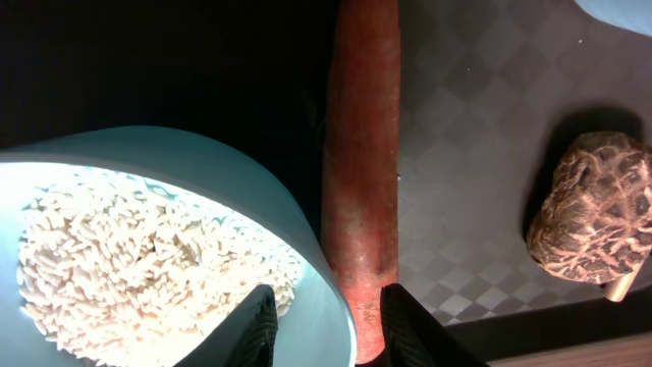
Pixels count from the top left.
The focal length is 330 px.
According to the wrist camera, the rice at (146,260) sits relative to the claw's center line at 0.002 m up.
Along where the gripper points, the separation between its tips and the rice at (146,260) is 0.015 m.
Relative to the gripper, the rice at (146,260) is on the left.
